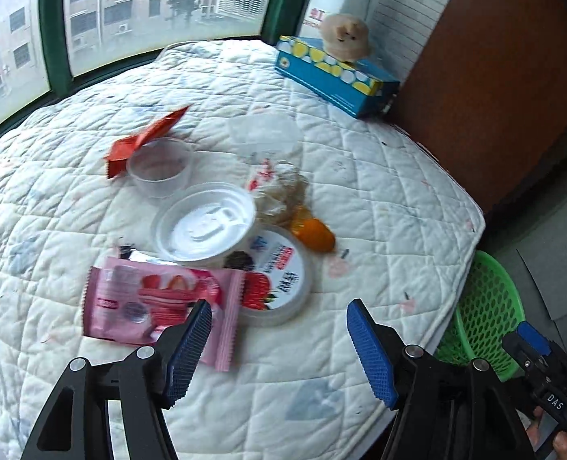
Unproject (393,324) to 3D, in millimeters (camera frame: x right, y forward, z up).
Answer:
(111, 220, -94)

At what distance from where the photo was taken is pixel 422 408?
46 millimetres

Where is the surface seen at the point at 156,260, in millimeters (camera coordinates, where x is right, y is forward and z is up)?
(-115, 204, -27)

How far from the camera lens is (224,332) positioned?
169mm

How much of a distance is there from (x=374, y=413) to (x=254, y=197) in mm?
227

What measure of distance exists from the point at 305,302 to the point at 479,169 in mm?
431

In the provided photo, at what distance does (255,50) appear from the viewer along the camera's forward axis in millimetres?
506

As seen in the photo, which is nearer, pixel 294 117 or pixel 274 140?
pixel 274 140

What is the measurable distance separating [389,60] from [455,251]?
1009mm

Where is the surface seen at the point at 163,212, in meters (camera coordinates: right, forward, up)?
(-0.115, 0.221, 0.018)

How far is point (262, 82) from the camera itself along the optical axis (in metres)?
0.43

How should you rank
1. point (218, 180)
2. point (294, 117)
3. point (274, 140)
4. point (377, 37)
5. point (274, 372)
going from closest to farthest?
point (274, 372) < point (218, 180) < point (274, 140) < point (294, 117) < point (377, 37)

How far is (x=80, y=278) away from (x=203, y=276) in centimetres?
13.0

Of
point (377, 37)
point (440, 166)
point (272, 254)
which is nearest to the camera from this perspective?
point (272, 254)

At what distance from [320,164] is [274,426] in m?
0.30

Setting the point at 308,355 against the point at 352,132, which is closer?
the point at 308,355

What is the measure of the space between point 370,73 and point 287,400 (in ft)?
1.61

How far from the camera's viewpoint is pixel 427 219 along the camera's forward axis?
31.9 centimetres

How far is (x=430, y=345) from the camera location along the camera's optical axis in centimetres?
22.2

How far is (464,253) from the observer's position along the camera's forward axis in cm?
30.2

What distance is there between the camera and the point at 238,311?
0.18m

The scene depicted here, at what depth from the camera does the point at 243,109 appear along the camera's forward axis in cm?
35.8

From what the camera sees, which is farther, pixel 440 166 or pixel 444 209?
pixel 440 166
